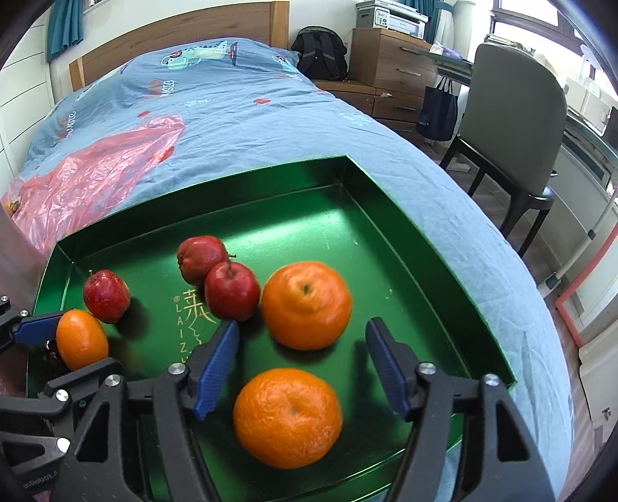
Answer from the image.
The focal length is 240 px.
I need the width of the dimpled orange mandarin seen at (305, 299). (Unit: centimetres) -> 4.4
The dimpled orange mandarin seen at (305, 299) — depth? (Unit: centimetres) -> 10.4
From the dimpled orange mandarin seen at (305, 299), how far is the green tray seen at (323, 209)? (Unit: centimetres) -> 10.9
